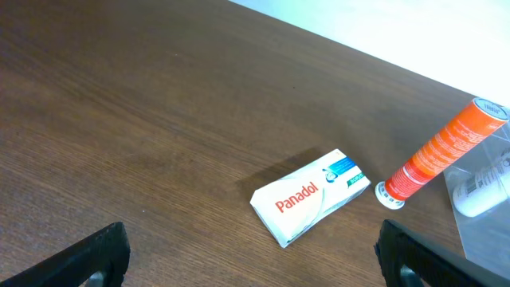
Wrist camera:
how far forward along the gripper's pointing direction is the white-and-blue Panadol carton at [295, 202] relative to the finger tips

Approximately 11.4cm.

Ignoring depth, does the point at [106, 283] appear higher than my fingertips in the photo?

No.

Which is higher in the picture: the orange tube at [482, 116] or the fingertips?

The orange tube at [482, 116].

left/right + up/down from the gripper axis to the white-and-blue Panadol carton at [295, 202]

Right 3.6cm, down 7.6cm.

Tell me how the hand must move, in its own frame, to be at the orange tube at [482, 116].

Right 17.5cm, up 0.4cm, forward 11.6cm.

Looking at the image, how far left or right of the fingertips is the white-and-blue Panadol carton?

Right 3.6cm.

